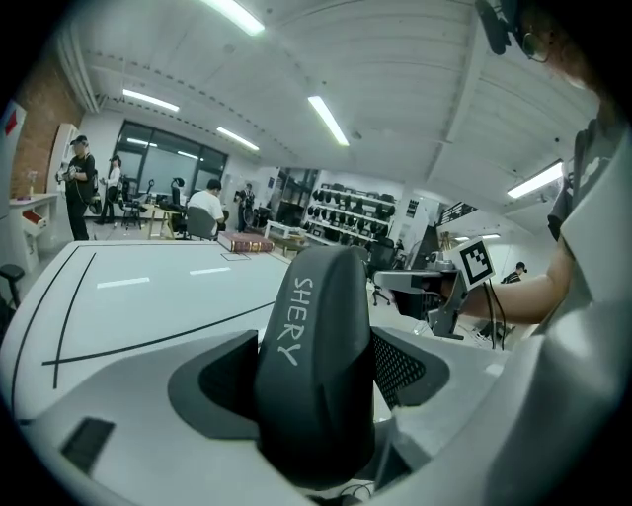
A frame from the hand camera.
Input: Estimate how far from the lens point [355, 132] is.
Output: 1.91 m
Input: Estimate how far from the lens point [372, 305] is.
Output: 2.27 m
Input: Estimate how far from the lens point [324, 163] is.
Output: 4.31 m
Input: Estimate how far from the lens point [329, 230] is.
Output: 3.59 m
